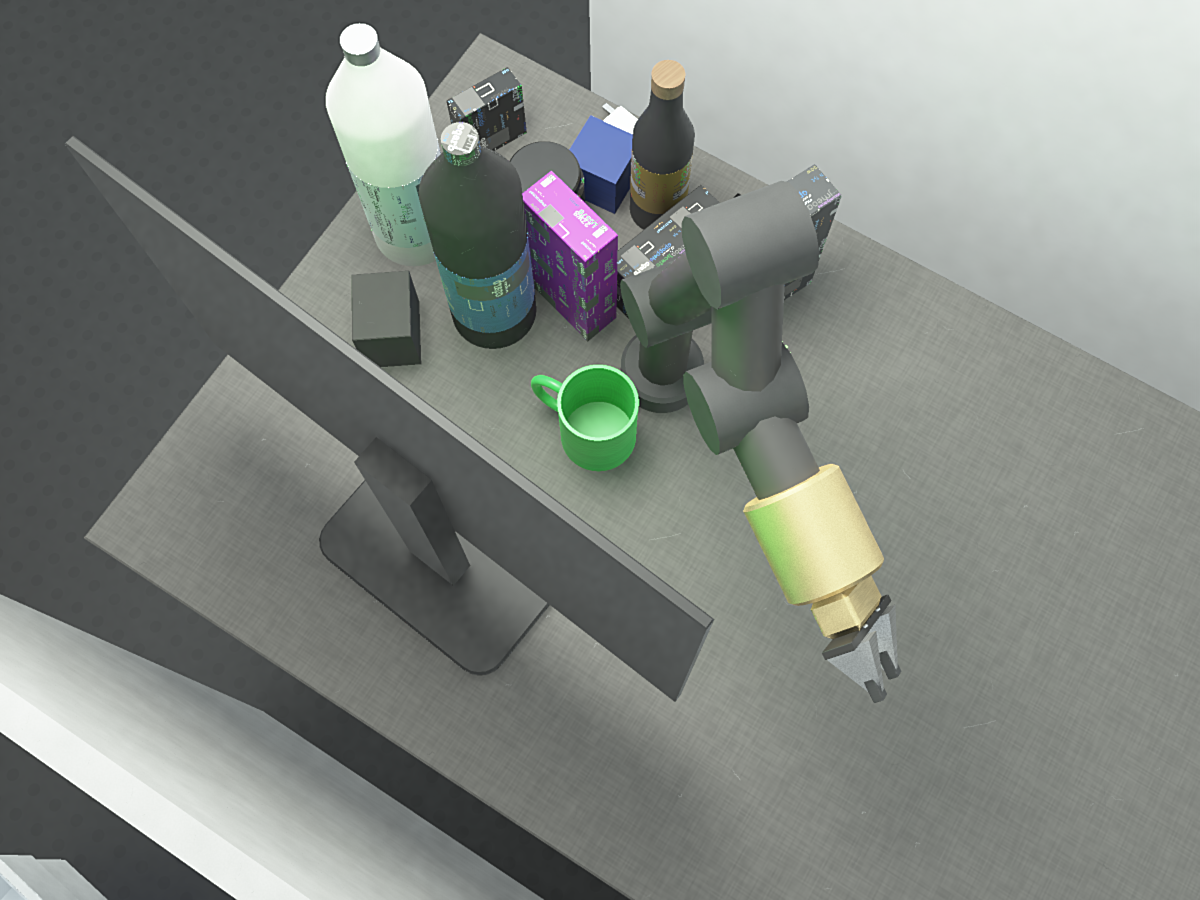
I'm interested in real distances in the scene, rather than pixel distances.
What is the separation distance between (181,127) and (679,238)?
4.951 ft

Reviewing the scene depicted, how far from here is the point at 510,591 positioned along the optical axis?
3.728ft

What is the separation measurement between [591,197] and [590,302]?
0.570 ft

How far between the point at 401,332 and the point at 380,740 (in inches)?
39.18

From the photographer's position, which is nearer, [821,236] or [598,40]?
[821,236]

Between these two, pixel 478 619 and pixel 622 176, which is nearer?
pixel 478 619

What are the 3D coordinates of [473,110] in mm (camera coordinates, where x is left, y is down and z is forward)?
(129, -345, 1221)

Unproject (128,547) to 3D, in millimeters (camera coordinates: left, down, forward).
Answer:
(457, 94, 1162)

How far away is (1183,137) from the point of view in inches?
49.13

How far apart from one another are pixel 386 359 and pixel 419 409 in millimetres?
493

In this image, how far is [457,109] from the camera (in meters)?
1.222

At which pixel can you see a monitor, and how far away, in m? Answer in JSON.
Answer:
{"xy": [419, 480], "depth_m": 0.889}

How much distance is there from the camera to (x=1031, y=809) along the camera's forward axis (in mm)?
1079

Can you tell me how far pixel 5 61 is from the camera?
237.8 centimetres

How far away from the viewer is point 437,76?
236.2 centimetres

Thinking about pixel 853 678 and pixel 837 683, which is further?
pixel 837 683

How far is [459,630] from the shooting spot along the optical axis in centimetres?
112.4

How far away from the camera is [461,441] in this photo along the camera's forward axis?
2.363ft

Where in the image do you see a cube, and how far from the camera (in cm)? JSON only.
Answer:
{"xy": [604, 163], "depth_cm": 122.9}
